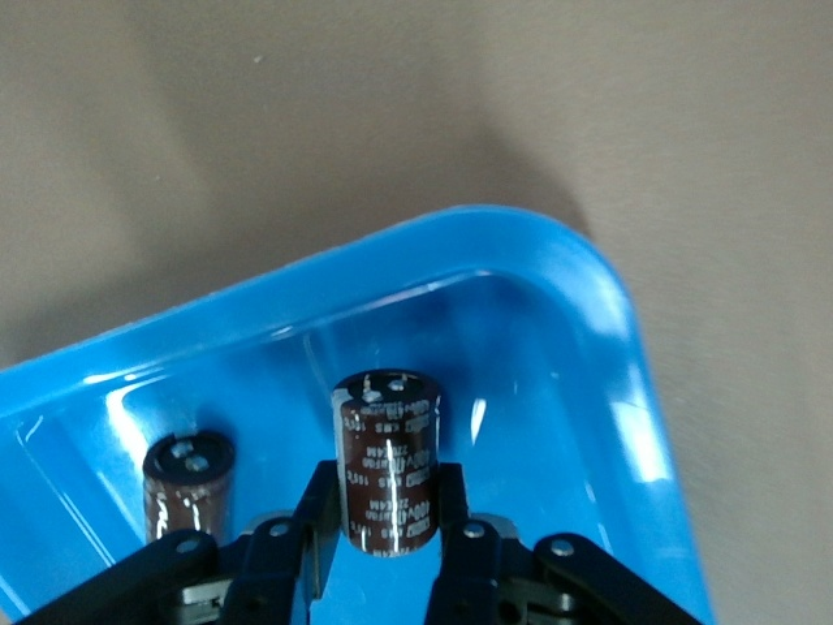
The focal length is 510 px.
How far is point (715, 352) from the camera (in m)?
0.145
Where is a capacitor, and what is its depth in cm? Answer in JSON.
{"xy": [385, 409], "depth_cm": 13.1}
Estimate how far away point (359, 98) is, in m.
0.137
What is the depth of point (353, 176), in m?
0.145
